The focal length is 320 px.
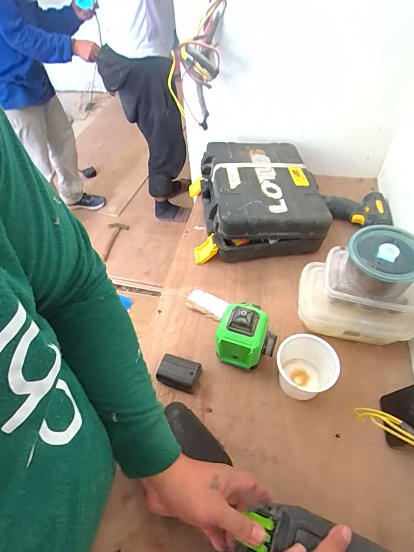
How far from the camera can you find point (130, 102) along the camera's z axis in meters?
1.372

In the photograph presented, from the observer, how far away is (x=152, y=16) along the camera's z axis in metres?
1.184

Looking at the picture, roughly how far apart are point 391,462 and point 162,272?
128.1cm

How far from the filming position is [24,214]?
9.37 inches

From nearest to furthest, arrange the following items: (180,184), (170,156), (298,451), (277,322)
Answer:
(298,451) < (277,322) < (170,156) < (180,184)

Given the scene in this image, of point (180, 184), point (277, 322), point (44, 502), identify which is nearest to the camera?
point (44, 502)

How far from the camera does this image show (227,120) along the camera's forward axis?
99.7 cm

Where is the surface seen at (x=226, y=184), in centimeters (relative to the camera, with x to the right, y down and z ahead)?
(4.4, -21.2, 74.5)

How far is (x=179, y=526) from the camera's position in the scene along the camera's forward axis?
1.495 feet

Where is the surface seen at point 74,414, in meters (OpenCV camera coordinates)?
(-0.112, 0.117, 0.273)

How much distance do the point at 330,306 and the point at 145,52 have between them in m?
1.168

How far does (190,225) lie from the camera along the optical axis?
0.836 meters

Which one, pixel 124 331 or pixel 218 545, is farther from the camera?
pixel 218 545

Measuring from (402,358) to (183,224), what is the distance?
1.452 m

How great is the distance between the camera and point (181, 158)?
4.896 ft

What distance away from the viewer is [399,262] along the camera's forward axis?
1.569 ft

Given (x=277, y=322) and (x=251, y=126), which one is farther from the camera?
(x=251, y=126)

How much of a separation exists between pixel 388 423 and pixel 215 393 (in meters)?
0.283

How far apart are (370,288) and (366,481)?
29.1 cm

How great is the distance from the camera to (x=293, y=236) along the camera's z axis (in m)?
0.694

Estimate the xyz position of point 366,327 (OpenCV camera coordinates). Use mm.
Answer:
(280, 90, 562)

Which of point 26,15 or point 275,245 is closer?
point 275,245

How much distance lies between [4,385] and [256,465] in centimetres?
43.4
